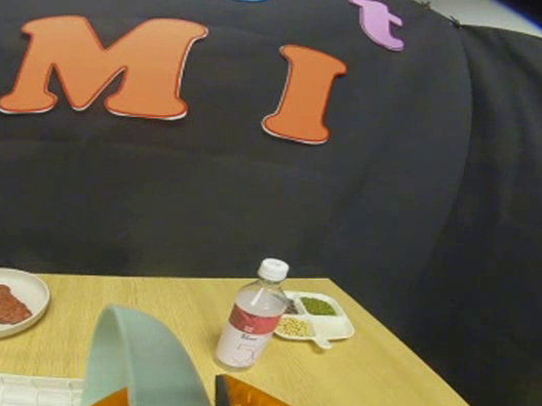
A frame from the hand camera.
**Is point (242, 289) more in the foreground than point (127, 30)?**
Yes.

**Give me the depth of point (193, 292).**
54.9 centimetres.

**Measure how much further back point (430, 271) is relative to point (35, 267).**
38.1 centimetres.

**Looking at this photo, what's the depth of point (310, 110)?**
66.2 centimetres.

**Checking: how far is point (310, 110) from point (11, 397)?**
71.4 centimetres.

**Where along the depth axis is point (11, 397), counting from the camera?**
20.0 centimetres.

